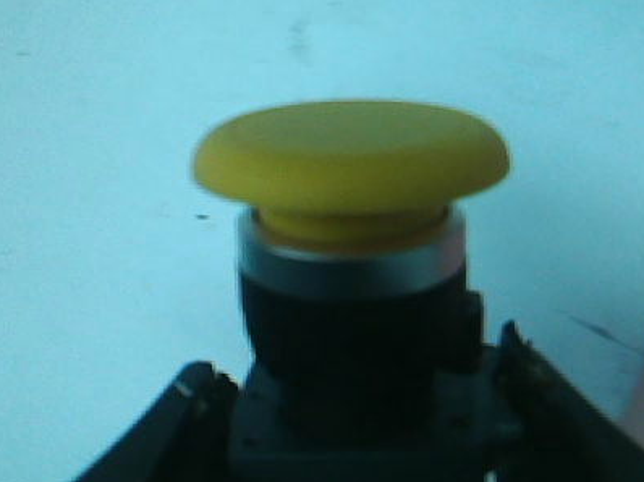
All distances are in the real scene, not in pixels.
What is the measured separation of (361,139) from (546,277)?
209mm

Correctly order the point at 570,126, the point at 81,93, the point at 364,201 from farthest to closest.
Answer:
the point at 81,93
the point at 570,126
the point at 364,201

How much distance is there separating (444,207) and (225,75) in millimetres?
216

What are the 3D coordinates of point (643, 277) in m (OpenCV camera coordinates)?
(0.112, 0.013, 0.277)

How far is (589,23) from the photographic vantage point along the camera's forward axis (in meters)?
0.273

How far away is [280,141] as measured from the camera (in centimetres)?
9.0

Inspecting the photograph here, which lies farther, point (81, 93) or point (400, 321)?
point (81, 93)

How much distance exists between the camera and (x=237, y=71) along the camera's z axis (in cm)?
29.5

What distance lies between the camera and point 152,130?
0.992ft

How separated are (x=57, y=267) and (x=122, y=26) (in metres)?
0.096

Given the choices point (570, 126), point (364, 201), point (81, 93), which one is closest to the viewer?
point (364, 201)

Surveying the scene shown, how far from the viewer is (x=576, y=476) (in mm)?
81

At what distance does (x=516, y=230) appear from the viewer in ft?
0.930

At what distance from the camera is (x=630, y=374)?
0.923 ft

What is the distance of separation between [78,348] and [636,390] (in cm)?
20.7

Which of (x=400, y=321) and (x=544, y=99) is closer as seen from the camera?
(x=400, y=321)

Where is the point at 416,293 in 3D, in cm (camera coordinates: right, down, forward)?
(1.0, 0.6, 8.8)

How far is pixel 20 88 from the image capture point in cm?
30.9

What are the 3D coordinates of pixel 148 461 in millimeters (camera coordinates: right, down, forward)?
(-18, 23, 85)

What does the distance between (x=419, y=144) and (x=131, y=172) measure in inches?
9.26

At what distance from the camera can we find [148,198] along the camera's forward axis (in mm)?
305

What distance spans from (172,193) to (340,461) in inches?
8.75
